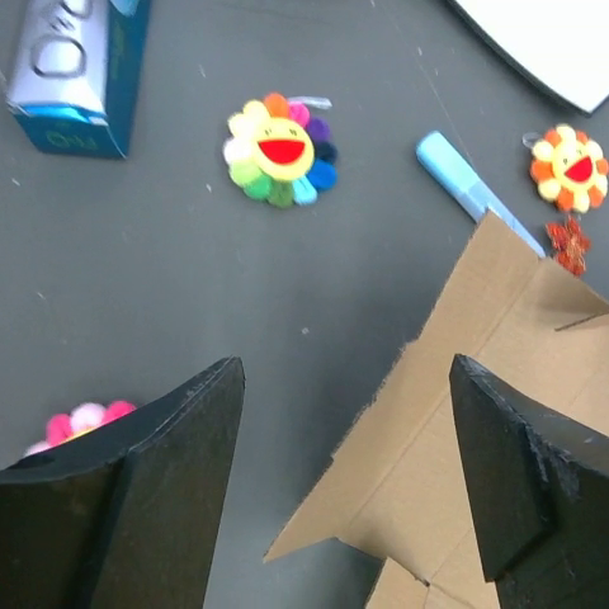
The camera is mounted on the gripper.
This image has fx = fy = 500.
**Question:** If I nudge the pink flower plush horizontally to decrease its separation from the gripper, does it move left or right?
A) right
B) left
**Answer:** A

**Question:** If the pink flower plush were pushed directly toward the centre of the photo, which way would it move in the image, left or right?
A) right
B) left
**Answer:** A

